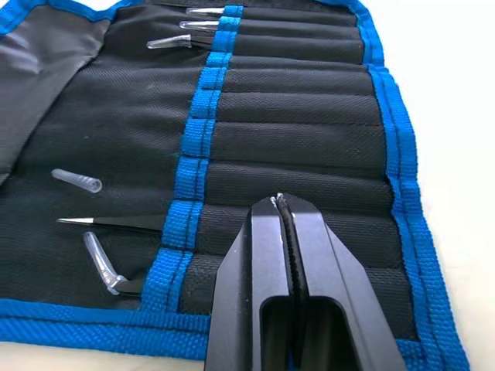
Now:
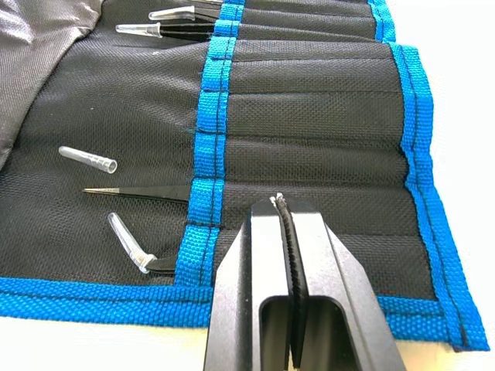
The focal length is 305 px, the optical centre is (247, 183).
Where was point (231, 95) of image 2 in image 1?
[218, 122]
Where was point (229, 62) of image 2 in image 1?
[218, 92]
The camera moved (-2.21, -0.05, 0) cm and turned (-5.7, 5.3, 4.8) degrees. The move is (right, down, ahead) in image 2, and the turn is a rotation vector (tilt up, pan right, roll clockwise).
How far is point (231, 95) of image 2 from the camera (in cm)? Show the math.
Same point in image 1: (218, 122)
Lens distortion: small
Without the rotation = (218, 122) rotated by (5.7, -5.3, -4.8) degrees = (182, 93)
Parallax in x = 182 - 231 = -49 px
Pixels from centre = 182 - 247 = -65 px
Depth = (focal length * move right - pixels from centre * move ahead) / parallax = (305 * (-2.21) - (-65) * 0) / (-49) = (-674.05 - 0) / (-49) = -674.05 / (-49) = 13.8 cm
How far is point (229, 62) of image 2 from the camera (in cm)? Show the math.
Same point in image 1: (218, 92)
Lens distortion: small
Without the rotation = (218, 92) rotated by (5.7, -5.3, -4.8) degrees = (178, 60)
Parallax in x = 178 - 229 = -51 px
Pixels from centre = 178 - 247 = -69 px
Depth = (focal length * move right - pixels from centre * move ahead) / parallax = (305 * (-2.21) - (-69) * 0) / (-51) = (-674.05 - 0) / (-51) = -674.05 / (-51) = 13.2 cm
